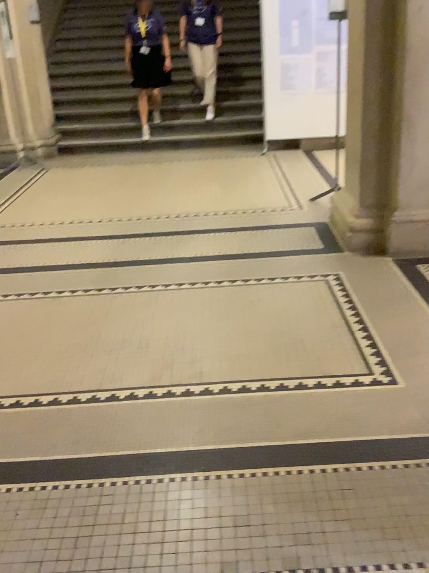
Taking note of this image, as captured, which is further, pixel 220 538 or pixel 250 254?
pixel 250 254

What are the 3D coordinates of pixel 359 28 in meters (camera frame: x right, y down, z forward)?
(0.89, -1.58, 3.69)

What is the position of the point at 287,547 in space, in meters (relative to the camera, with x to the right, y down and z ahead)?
(0.21, 0.76, 1.85)

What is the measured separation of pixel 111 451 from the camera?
2312 mm

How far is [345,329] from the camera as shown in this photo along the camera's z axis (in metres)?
3.07

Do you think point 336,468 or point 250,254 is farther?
point 250,254

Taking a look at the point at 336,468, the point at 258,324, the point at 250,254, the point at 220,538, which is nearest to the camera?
the point at 220,538

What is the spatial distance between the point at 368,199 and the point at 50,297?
2.10 metres

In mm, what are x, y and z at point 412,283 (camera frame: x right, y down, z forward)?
(1142, -18, 3561)

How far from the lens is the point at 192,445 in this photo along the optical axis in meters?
2.32

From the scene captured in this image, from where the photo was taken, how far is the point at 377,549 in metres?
1.82

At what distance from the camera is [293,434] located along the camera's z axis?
7.68ft

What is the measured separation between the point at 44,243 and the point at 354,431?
3.02 meters

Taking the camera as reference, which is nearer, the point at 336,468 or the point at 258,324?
the point at 336,468

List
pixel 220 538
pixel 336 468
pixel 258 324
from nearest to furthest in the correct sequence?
pixel 220 538, pixel 336 468, pixel 258 324

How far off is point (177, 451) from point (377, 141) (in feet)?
8.15

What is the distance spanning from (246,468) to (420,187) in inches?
92.3

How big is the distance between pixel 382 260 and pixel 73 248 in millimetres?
2175

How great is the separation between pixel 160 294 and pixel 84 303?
436 millimetres

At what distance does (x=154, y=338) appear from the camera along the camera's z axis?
3126mm

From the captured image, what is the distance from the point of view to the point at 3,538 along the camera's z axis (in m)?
1.95

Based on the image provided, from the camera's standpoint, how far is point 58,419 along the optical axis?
2518mm

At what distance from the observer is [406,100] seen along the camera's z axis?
3604 millimetres
